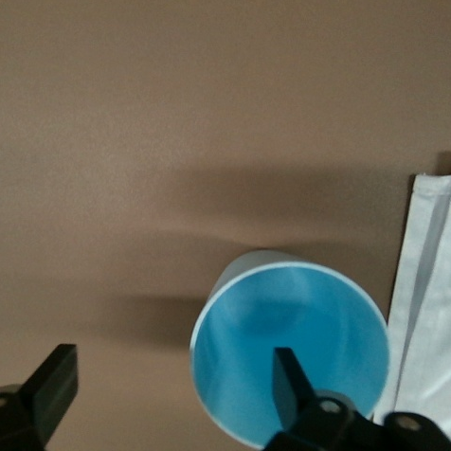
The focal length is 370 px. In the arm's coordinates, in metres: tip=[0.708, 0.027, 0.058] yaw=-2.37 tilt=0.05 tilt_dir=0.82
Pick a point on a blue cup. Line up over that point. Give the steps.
Blue cup: at (272, 299)
Spot straight below the gripper: (186, 319)
Offset right in the image ~ 0.052 m
Offset up in the image ~ 0.013 m
Image right, in the arm's axes = (cos(yaw), sin(yaw)) = (cos(-2.37), sin(-2.37)) = (-0.717, -0.697)
Image up, in the arm's axes = (-sin(yaw), cos(yaw)) = (0.697, -0.717)
Move = offset right * image right + offset up * image up = 0.052 * (-0.717, -0.697) + 0.013 * (0.697, -0.717) = (-0.028, -0.046) m
Target = tip + move = (0.708, 0.027) + (-0.028, -0.046) = (0.680, -0.019) m
Distance to move = sqrt((-0.028)**2 + (-0.046)**2) = 0.054 m
Lined up already (within 0.02 m)? 0.054 >= 0.02, so no
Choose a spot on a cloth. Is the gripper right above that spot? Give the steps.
Cloth: at (444, 306)
Spot straight below the gripper: (186, 319)
Offset right in the image ~ 0.153 m
Offset up in the image ~ 0.009 m
Image right, in the arm's axes = (cos(yaw), sin(yaw)) = (cos(-2.37), sin(-2.37)) = (-0.717, -0.697)
Image up, in the arm's axes = (-sin(yaw), cos(yaw)) = (0.697, -0.717)
Move = offset right * image right + offset up * image up = 0.153 * (-0.717, -0.697) + 0.009 * (0.697, -0.717) = (-0.103, -0.113) m
Target = tip + move = (0.708, 0.027) + (-0.103, -0.113) = (0.605, -0.086) m
Distance to move = sqrt((-0.103)**2 + (-0.113)**2) = 0.153 m
Lined up (within 0.02 m)? 0.153 >= 0.02, so no
